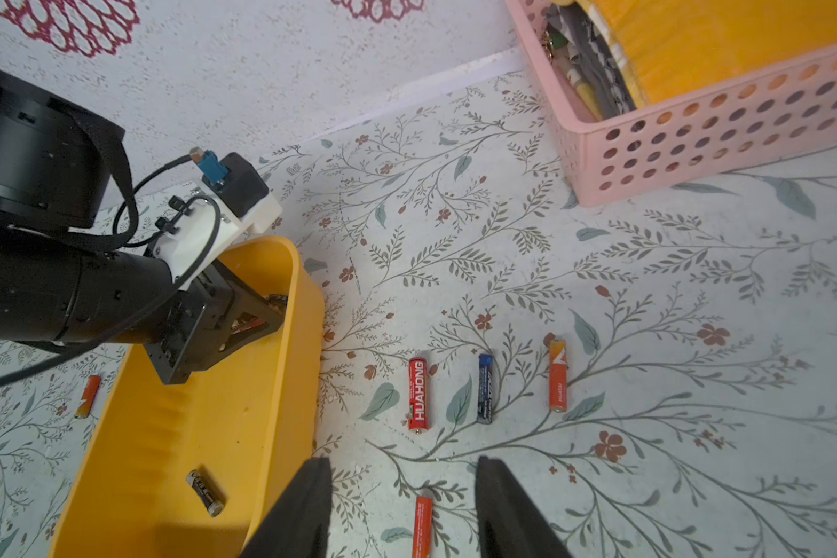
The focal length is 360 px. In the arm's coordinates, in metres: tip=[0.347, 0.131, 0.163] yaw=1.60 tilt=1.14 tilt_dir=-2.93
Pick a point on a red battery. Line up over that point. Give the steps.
Red battery: pixel (418, 365)
Spot straight below the gripper: (499, 526)
Gap right in the picture: about -0.041 m
Gap up in the picture: about 0.092 m
Picture right, in the arm's axes = (cos(yaw), sin(yaw)) = (cos(1.60), sin(1.60)) = (-0.029, 1.000)
Picture up, in the arm's axes = (-sin(yaw), cos(yaw)) = (-1.000, -0.029)
Move = gap right * picture right + gap up * picture up = -0.041 * (-0.029, 1.000) + 0.092 * (-1.000, -0.029) = (-0.091, -0.044) m
New position = tip + move = (0.347, 0.131) + (-0.091, -0.044) = (0.256, 0.087) m
Length of the move = sqrt((-0.091)^2 + (-0.044)^2) = 0.101 m
Lined up before the move (within 0.02 m)? 0.101 >= 0.02, so no
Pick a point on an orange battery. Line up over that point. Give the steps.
Orange battery: pixel (557, 347)
Spot straight below the gripper: (499, 526)
Gap right in the picture: about 0.054 m
Gap up in the picture: about 0.091 m
Picture right, in the arm's axes = (cos(yaw), sin(yaw)) = (cos(1.60), sin(1.60)) = (-0.029, 1.000)
Picture up, in the arm's axes = (-sin(yaw), cos(yaw)) = (-1.000, -0.029)
Move = gap right * picture right + gap up * picture up = 0.054 * (-0.029, 1.000) + 0.091 * (-1.000, -0.029) = (-0.093, 0.051) m
New position = tip + move = (0.347, 0.131) + (-0.093, 0.051) = (0.254, 0.182) m
Length of the move = sqrt((-0.093)^2 + 0.051^2) = 0.106 m
Lined up before the move (within 0.02 m)? 0.106 >= 0.02, so no
